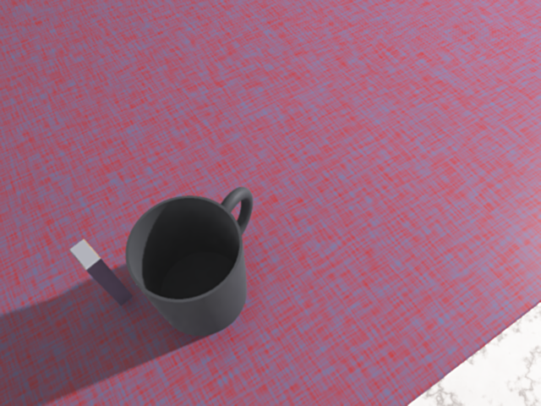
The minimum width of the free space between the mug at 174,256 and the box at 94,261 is 0.8 in.
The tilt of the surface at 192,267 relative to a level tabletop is 0 degrees.
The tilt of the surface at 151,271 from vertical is 1 degree.
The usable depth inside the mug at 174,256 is 3.5 in.
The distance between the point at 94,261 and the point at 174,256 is 3.3 in.
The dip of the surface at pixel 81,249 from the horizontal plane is 0 degrees.
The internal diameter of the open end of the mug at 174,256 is 2.9 in.
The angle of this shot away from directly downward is 30 degrees.
